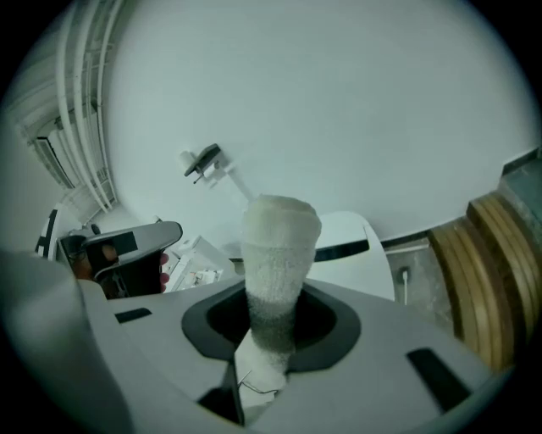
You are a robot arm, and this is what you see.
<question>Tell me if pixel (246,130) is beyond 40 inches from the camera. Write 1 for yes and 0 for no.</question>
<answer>0</answer>
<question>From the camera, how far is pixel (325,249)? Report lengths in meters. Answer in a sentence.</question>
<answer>The estimated depth of pixel (325,249) from the camera is 0.446 meters.</answer>
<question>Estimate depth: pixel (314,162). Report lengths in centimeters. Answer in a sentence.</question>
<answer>Pixel (314,162) has a depth from the camera of 51.9 centimeters.</answer>
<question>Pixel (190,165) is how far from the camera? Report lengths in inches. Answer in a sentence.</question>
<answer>Pixel (190,165) lies at roughly 24.3 inches from the camera.</answer>
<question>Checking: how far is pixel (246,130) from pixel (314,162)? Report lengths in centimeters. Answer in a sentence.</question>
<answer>Pixel (314,162) lies at a distance from pixel (246,130) of about 33.5 centimeters.</answer>
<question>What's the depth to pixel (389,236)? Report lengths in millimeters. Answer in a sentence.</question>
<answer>Pixel (389,236) lies at roughly 638 millimeters from the camera.</answer>
